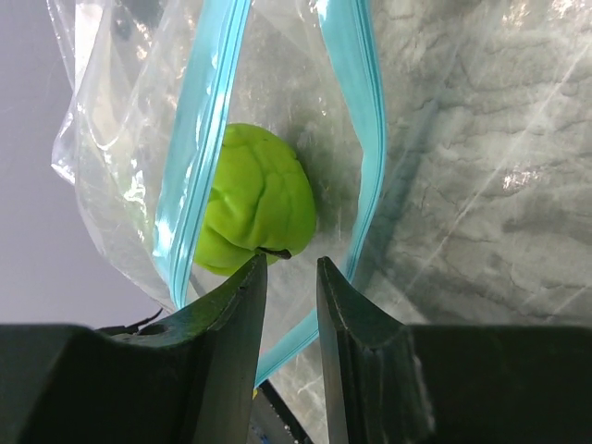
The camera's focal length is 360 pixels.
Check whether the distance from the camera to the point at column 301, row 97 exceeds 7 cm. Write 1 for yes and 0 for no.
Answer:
1
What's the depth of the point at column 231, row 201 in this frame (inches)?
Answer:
Roughly 6 in.
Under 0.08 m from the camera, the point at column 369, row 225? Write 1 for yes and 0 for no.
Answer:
0
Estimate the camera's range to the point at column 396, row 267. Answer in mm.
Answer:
Roughly 142 mm.
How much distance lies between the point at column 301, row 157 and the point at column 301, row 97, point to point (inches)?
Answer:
Roughly 1 in.
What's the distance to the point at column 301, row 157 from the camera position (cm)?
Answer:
Roughly 18 cm.
